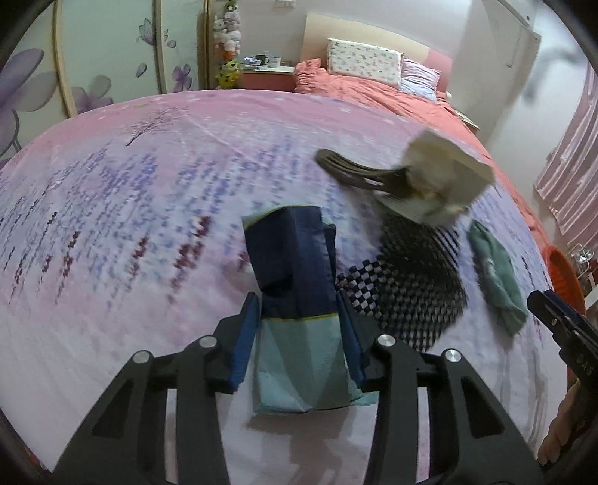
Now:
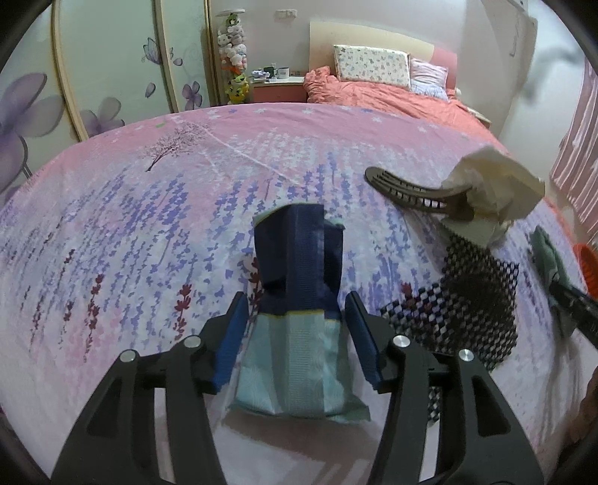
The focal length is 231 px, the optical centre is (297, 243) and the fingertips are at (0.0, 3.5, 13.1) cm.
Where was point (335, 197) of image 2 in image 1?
[283, 172]
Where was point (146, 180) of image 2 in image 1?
[125, 153]
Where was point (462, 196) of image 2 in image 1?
[402, 176]
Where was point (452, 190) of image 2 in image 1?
[391, 170]
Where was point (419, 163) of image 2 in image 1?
[374, 149]
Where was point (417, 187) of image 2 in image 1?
[362, 167]
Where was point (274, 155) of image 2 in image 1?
[237, 135]
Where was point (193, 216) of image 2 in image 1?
[159, 183]
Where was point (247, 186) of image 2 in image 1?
[208, 160]
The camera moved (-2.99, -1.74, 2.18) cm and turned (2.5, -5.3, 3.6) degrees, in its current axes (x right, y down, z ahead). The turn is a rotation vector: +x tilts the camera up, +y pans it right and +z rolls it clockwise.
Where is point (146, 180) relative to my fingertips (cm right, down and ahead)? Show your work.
Same point in image 1: (125, 153)
Lens distortion: too large to triangulate
Estimated depth ≈ 20.9 cm
Right of the camera ≈ -16.8 cm
Down from the camera ≈ -7.0 cm
From the fingertips = (right, down, depth) − fingertips = (-16.8, -7.0, 20.9) − (0.0, 3.5, 13.1) = (-16.8, -10.5, 7.8) cm
Between the fingers? no
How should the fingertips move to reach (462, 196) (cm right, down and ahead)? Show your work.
Same point in image 1: (402, 176)
Lens distortion: too large to triangulate
Estimated depth ≈ 13.7 cm
Right of the camera ≈ 12.3 cm
Down from the camera ≈ -3.5 cm
From the fingertips = (right, down, depth) − fingertips = (12.3, -3.5, 13.7) − (0.0, 3.5, 13.1) = (12.3, -7.0, 0.6) cm
Between the fingers? no
